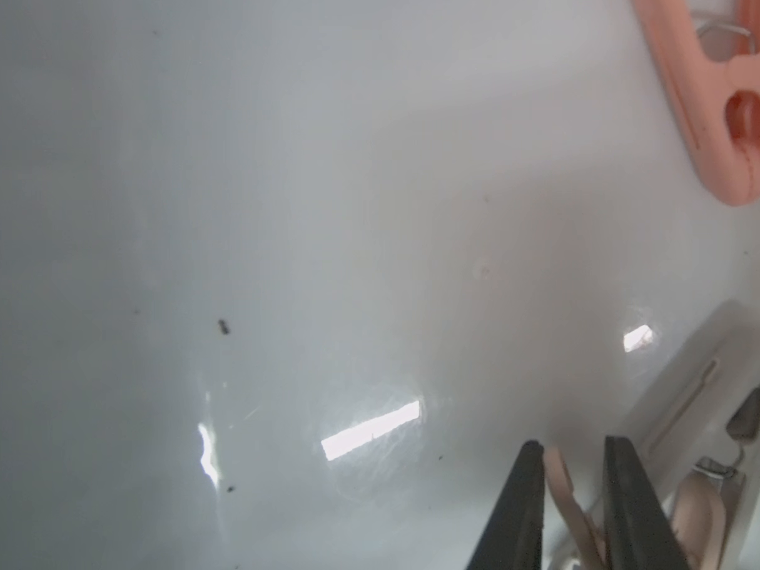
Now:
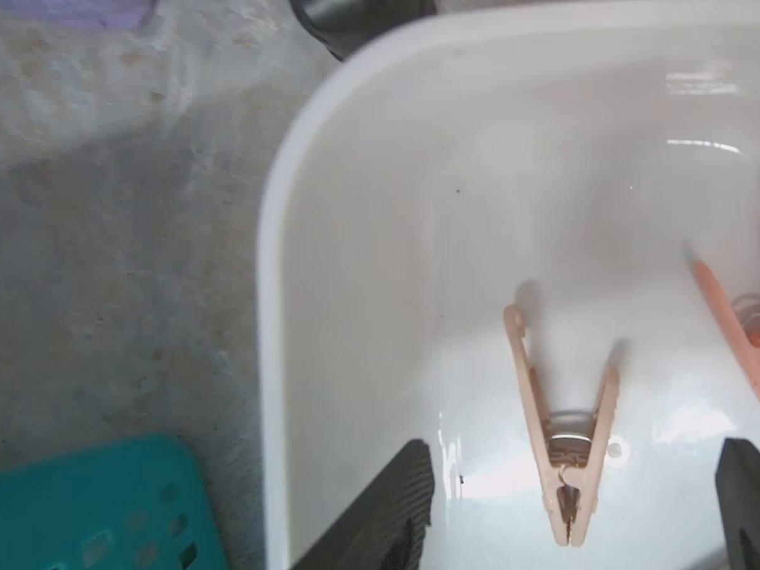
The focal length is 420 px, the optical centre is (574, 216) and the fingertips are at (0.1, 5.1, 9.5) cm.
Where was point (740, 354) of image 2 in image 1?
[677, 82]
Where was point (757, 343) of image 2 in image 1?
[714, 55]
